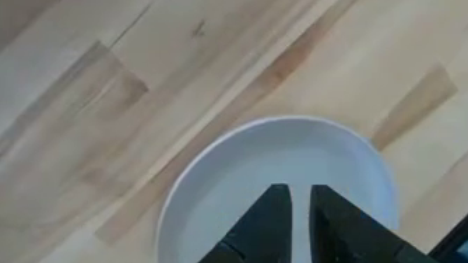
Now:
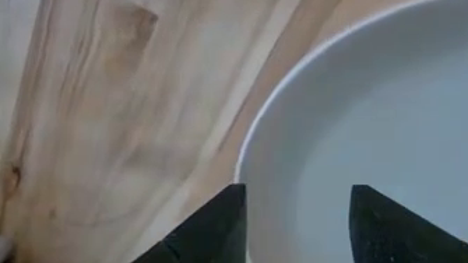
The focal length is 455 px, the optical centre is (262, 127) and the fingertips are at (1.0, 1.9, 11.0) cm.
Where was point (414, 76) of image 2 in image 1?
[271, 157]
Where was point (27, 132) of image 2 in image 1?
[10, 142]
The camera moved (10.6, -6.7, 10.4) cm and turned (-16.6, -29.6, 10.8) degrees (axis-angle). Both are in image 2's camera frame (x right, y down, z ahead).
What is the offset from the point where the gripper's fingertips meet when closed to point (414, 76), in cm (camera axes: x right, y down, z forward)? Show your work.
In image 1: (271, 157)
Lens distortion: small
With the camera's turn undone = (271, 157) rotated by (16.6, 29.6, -10.8) degrees = (530, -14)
Parallax in x = 530 - 414 = 116 px
Pixels from centre = 530 - 262 = 268 px
Depth = (focal length * move right - pixels from centre * move ahead) / parallax = (455 * 10.6 - 268 * 10.4) / 116 = (4823 - 2787.2) / 116 = 2035.8 / 116 = 17.6 cm
Right of the camera = (x - centre x) * depth / focal length = (414 - 262) * 17.6 / 455 = 5.9 cm
Down from the camera = (y - centre y) * depth / focal length = (76 - 127) * 17.6 / 455 = -2.0 cm
From the fingertips = (right, down, depth) - fingertips = (5.9, -2.0, 17.6) - (1.0, 1.9, 11.0) = (4.9, -3.9, 6.6) cm
Would the fingertips close on that exact spot? no
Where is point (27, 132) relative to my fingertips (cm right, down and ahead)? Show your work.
In image 1: (10, 142)
Lens distortion: small
With the camera's turn undone = (10, 142) rotated by (16.6, 29.6, -10.8) degrees = (259, 34)
Parallax in x = 259 - 27 = 232 px
Pixels from centre = 259 - 262 = -3 px
Depth = (focal length * move right - pixels from centre * move ahead) / parallax = (455 * 10.6 - (-3) * 10.4) / 232 = (4823 - (-31.2)) / 232 = 4854.2 / 232 = 20.9 cm
Right of the camera = (x - centre x) * depth / focal length = (27 - 262) * 20.9 / 455 = -10.8 cm
Down from the camera = (y - centre y) * depth / focal length = (132 - 127) * 20.9 / 455 = 0.2 cm
From the fingertips = (right, down, depth) - fingertips = (-10.8, 0.2, 20.9) - (1.0, 1.9, 11.0) = (-11.8, -1.7, 9.9) cm
Would the fingertips close on that exact spot? no
